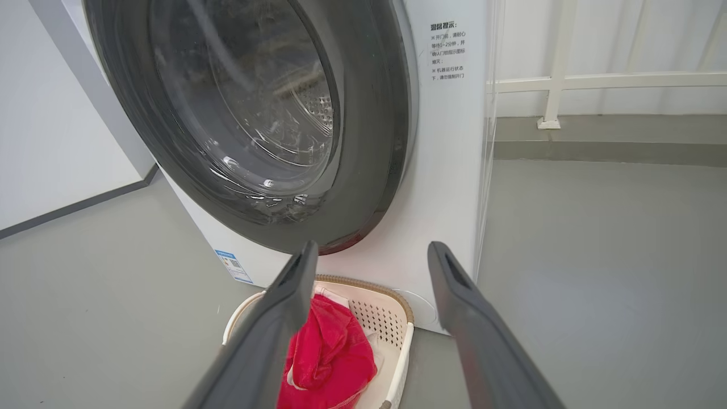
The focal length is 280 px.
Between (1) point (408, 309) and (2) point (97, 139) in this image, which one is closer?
(1) point (408, 309)

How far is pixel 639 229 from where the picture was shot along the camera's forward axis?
0.615 meters

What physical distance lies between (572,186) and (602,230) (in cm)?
19.0

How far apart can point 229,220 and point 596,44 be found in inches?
44.87

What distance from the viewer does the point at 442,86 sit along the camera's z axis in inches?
10.14

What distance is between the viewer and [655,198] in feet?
2.246

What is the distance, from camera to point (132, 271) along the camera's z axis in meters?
0.866

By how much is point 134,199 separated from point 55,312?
2.237 feet

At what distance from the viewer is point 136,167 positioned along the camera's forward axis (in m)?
1.347

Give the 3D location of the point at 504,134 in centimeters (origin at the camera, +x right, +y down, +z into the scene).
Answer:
(49.5, -23.7, 96.1)

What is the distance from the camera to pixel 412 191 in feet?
1.107

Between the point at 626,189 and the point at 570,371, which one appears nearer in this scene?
the point at 570,371

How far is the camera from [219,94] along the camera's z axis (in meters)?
0.460

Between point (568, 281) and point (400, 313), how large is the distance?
369 millimetres

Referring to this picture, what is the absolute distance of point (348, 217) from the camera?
359 millimetres

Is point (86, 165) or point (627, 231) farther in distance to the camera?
point (86, 165)

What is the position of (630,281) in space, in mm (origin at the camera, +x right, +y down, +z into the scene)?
(520, 152, 519)

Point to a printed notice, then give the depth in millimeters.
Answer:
(447,51), 240 millimeters
